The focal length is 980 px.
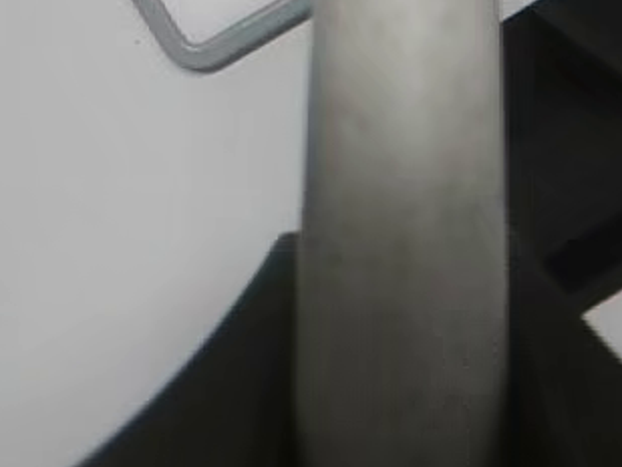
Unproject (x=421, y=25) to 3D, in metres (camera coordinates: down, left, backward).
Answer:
(-0.019, -0.010, -0.087)

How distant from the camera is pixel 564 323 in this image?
0.10 meters

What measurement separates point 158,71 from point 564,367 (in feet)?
0.84

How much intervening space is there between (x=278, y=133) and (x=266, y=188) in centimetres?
1.9

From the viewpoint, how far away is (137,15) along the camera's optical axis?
32.1 centimetres

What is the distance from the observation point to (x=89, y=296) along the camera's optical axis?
0.34 m

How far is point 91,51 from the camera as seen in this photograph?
0.32 metres

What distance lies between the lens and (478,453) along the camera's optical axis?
3.56 inches

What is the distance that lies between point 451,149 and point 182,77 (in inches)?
9.75

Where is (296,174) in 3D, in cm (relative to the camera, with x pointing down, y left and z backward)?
(-2.0, 0.5, -33.1)

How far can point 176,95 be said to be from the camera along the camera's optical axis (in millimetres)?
327

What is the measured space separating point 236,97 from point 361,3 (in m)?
0.24

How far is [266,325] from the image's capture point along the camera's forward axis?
0.323 ft

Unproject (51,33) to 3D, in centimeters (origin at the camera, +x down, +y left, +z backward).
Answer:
(-6.5, 8.3, -32.3)

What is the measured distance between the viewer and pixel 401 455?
8.9cm

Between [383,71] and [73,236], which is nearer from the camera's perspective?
[383,71]

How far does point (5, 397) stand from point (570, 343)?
29.3cm

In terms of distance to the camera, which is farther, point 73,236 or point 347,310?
point 73,236

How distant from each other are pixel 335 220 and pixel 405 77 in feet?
0.05

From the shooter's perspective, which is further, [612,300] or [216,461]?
[612,300]

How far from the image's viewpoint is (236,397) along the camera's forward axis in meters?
0.09
